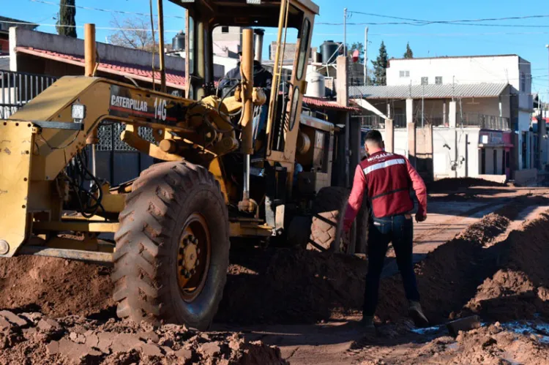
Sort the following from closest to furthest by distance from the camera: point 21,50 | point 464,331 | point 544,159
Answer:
point 464,331
point 21,50
point 544,159

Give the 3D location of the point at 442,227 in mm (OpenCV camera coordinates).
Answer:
(4019, 1068, 17594)

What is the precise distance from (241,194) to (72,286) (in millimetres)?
2151

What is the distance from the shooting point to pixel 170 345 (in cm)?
449

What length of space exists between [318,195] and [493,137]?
42.6 meters

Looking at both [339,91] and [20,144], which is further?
[339,91]

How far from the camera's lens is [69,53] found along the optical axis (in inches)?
904

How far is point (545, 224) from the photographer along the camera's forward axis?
1706cm

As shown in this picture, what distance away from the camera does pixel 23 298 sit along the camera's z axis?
23.1 ft

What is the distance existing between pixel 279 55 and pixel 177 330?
4063 mm

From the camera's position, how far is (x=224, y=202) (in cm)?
651

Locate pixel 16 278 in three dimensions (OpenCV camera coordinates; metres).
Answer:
(-2.56, 0.95, 7.29)

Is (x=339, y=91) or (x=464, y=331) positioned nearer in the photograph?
(x=464, y=331)

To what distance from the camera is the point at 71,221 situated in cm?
621

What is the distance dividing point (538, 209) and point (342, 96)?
7.54 m

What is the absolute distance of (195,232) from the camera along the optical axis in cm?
627

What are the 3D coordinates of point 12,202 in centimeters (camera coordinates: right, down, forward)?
(-183, 14, 514)

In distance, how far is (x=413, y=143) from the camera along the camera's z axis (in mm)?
37812

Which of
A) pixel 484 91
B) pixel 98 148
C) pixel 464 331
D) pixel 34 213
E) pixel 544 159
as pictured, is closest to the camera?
pixel 34 213

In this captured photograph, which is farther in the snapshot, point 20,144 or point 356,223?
point 356,223

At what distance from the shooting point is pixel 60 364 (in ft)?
13.5

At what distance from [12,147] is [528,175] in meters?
50.7

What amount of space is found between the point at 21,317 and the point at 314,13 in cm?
566
